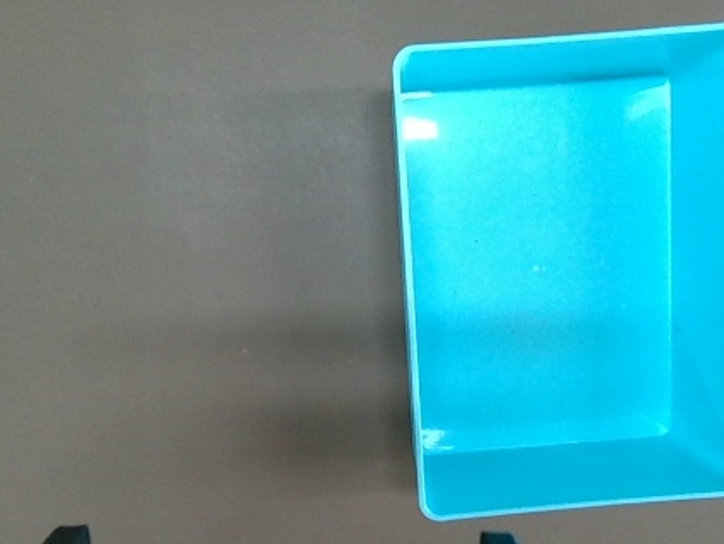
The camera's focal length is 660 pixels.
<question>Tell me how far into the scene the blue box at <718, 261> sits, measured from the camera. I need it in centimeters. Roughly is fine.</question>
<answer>Somewhere near 50 centimeters.</answer>
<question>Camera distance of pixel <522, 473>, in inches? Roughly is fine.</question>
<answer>20 inches.</answer>
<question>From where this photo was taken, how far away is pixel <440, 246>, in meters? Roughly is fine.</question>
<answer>The depth is 0.54 meters.</answer>
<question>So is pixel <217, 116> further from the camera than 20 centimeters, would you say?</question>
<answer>yes</answer>
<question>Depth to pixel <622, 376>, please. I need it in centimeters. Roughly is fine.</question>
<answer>Around 56 centimeters.</answer>
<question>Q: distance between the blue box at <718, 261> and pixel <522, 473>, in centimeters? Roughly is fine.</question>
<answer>They're about 22 centimeters apart.</answer>
